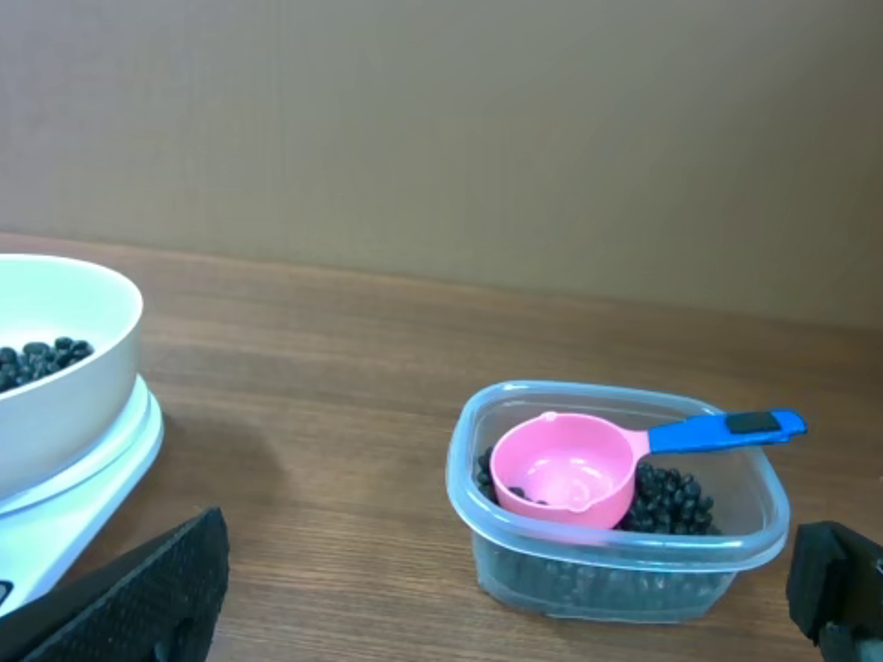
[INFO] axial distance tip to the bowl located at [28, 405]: 0.134 m.
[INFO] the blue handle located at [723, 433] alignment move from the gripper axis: 0.103 m to the right, 0.101 m down.
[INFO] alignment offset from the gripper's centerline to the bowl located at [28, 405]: 0.202 m to the left, 0.058 m down.
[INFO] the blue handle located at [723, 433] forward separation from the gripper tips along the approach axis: 0.181 m.
